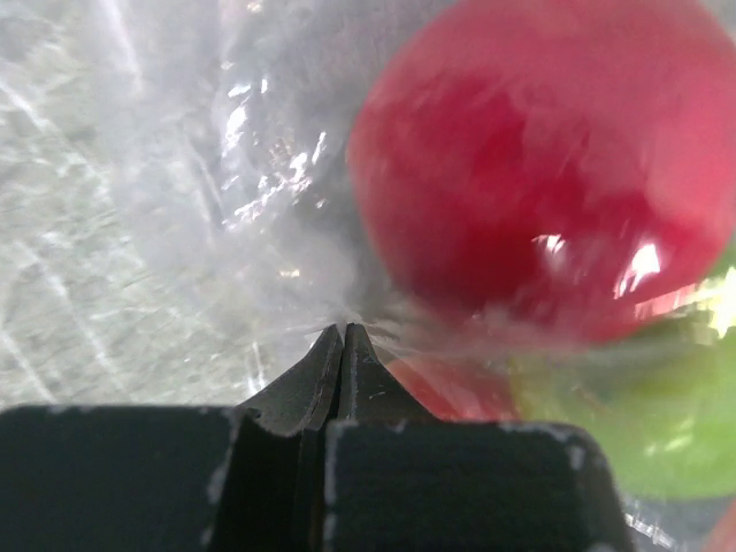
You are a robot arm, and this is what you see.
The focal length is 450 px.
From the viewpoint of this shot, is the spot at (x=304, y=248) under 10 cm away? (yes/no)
No.
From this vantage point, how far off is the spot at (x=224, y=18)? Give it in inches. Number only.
4.5
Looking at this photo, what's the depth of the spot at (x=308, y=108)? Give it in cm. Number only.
12.8
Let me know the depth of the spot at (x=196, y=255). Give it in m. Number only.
0.162
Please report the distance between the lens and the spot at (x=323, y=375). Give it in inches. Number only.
3.8
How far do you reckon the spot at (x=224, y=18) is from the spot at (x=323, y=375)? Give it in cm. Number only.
9.3
